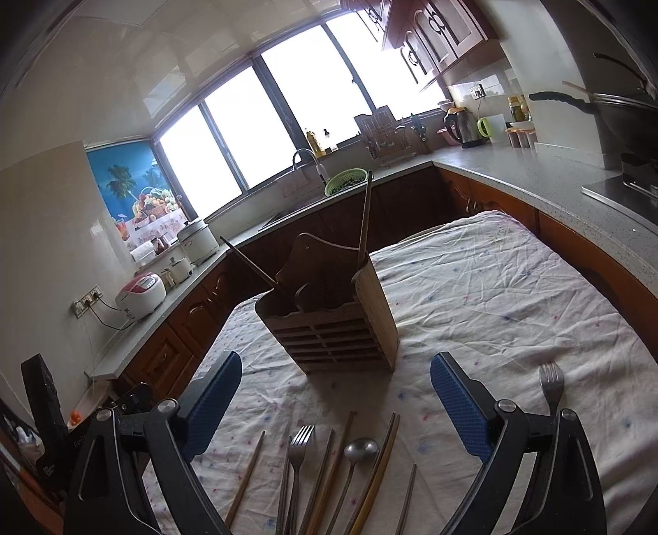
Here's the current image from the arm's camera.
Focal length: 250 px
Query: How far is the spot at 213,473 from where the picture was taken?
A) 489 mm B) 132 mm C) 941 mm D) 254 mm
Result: D
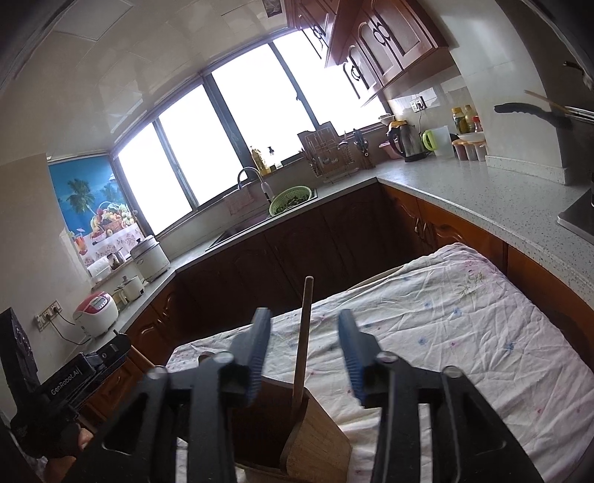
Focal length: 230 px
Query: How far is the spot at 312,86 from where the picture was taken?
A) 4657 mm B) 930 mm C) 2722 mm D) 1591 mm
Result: D
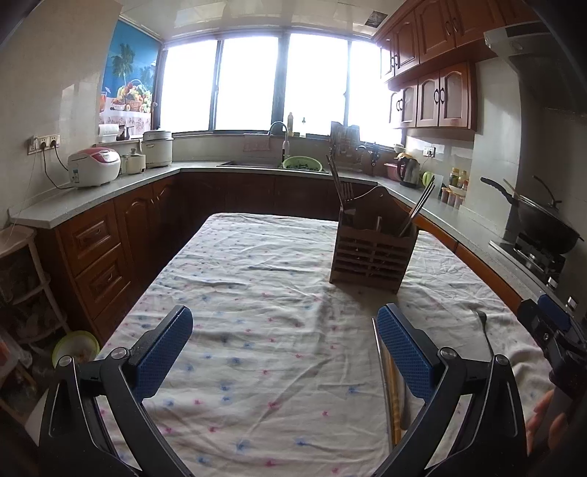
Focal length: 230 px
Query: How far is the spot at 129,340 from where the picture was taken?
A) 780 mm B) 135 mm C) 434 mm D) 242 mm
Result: D
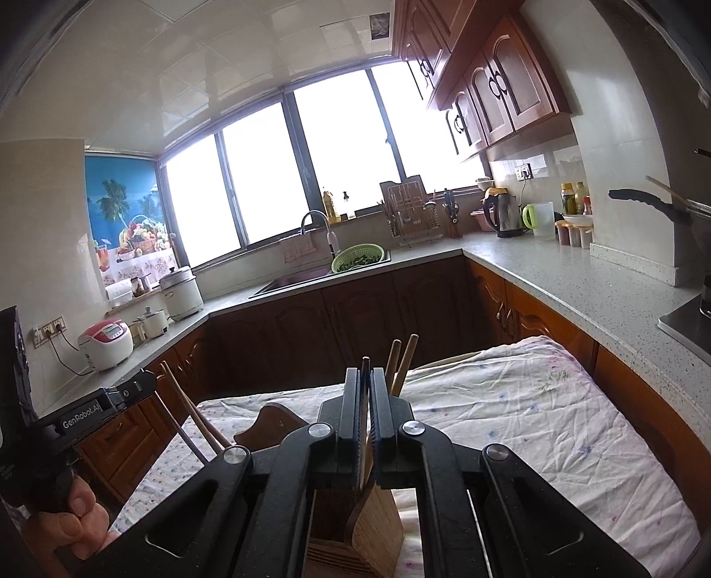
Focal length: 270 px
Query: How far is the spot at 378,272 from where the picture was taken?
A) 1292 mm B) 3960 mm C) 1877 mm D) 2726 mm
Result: A
